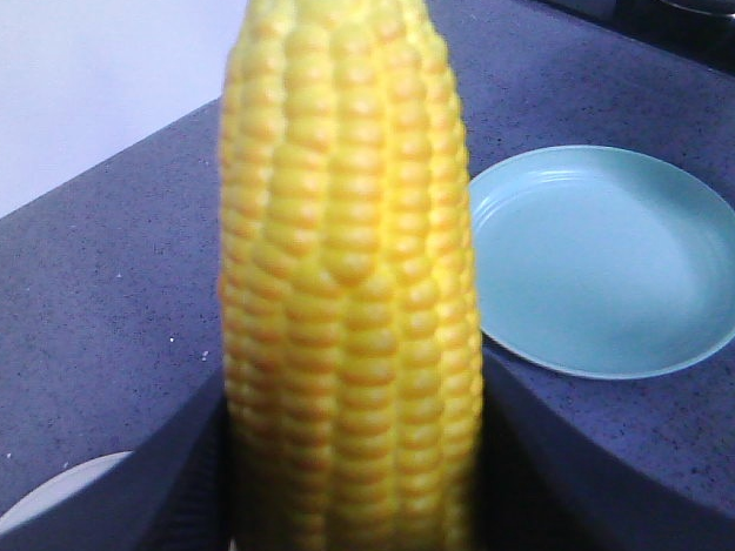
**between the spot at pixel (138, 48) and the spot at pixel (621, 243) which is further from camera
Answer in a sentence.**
Comparing the spot at pixel (138, 48) with the spot at pixel (621, 243), the object at greater depth is the spot at pixel (138, 48).

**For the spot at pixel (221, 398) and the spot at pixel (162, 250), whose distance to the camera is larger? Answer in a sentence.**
From the camera's viewpoint, the farther of the spot at pixel (221, 398) and the spot at pixel (162, 250) is the spot at pixel (162, 250).

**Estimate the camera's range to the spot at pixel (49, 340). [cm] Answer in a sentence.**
The spot at pixel (49, 340) lies at roughly 44.5cm from the camera.

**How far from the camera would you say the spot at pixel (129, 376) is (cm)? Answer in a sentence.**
The spot at pixel (129, 376) is at a depth of 41.4cm.

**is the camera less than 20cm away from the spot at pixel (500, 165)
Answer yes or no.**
No.

